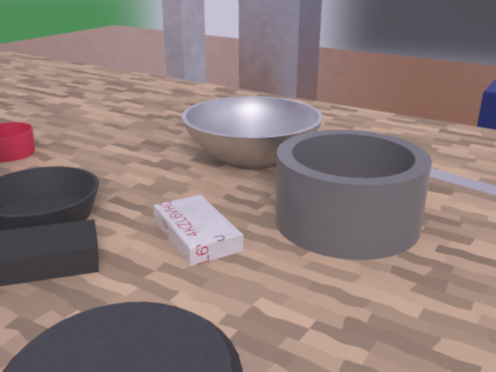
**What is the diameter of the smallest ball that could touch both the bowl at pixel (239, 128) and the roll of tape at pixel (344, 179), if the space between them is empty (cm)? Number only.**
2

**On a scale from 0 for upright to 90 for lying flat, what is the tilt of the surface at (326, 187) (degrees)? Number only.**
0

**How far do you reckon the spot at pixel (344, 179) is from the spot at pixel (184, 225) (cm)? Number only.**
10

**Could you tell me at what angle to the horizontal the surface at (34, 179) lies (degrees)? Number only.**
69

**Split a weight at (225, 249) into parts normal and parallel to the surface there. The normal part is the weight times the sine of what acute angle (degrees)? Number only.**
0

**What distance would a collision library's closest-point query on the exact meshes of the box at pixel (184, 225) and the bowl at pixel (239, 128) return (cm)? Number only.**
5

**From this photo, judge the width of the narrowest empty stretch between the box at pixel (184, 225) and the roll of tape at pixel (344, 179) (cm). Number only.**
3

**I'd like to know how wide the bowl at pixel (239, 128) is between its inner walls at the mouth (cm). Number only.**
11

